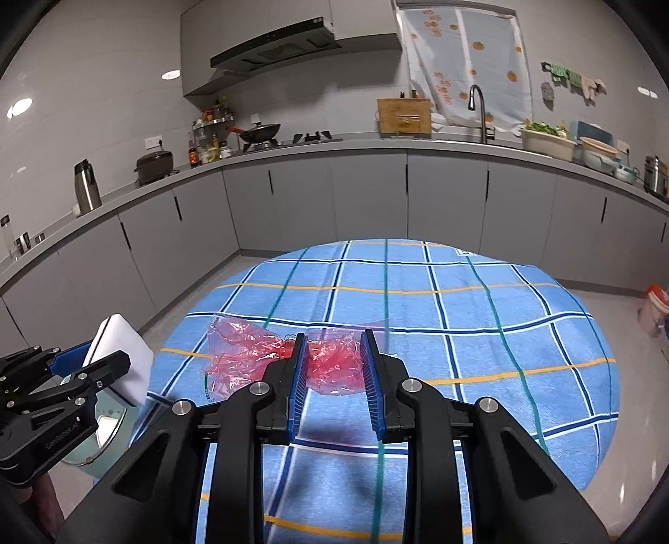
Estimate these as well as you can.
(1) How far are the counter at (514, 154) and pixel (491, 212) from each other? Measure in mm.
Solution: approx. 351 mm
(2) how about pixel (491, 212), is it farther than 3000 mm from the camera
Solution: nope
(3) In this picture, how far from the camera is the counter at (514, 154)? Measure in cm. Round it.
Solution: approx. 94 cm
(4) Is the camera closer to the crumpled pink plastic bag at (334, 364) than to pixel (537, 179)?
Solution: yep
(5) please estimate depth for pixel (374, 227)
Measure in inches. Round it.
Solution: approx. 58 in
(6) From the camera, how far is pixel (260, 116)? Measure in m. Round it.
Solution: approx. 1.87 m
